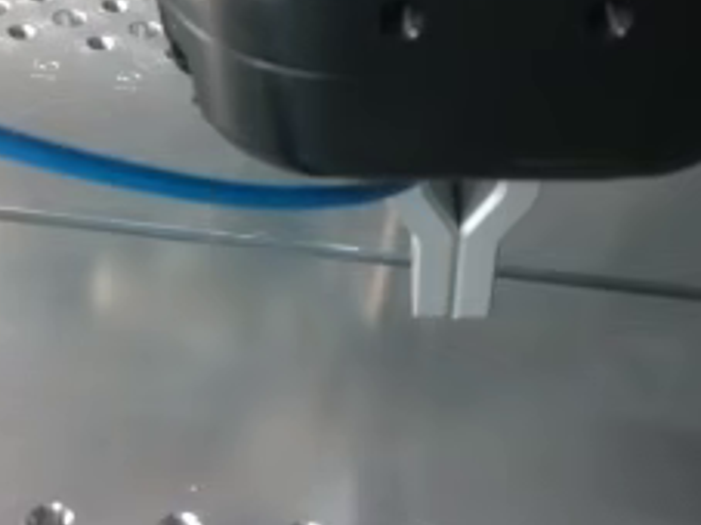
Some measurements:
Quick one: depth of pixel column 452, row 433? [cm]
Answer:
approximately 17.3 cm
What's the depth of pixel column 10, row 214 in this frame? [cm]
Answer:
approximately 19.9 cm
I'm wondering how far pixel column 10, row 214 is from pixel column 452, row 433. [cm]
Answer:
approximately 10.2 cm
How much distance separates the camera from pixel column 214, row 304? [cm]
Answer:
approximately 18.8 cm
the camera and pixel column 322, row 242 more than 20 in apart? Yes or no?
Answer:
no
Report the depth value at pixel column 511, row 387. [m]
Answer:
approximately 0.183 m
